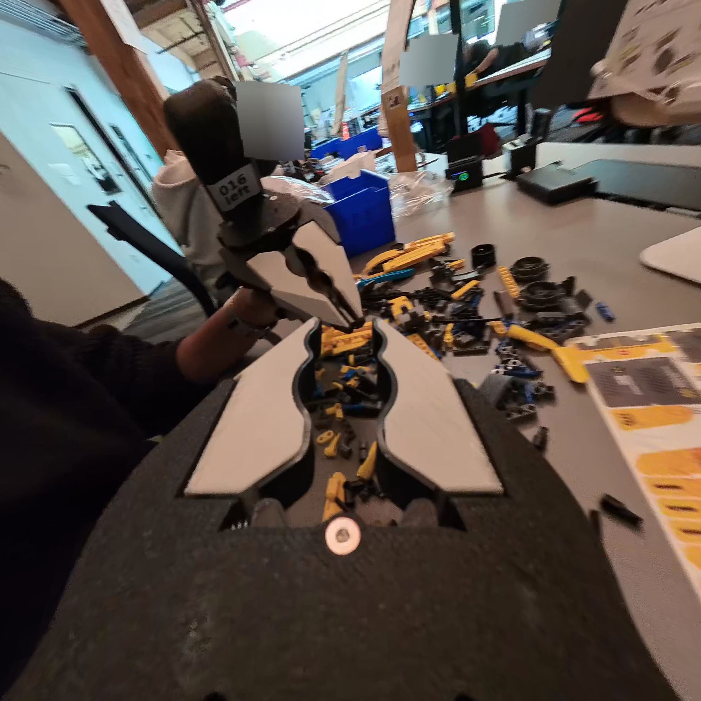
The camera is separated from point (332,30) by 4.67 metres.
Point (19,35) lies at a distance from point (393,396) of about 5.87 metres.
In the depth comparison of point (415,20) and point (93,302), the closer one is point (93,302).
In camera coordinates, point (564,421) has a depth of 0.20 metres.
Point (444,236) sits 0.44 metres from the camera.
